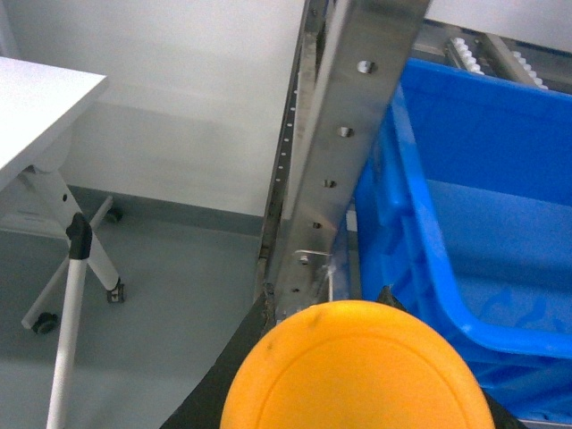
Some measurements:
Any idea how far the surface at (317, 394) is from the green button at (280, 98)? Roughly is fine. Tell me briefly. I can't see the green button here.
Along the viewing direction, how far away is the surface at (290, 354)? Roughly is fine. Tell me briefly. I'd say 6 cm.
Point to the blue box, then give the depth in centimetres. (465, 206), 50 cm
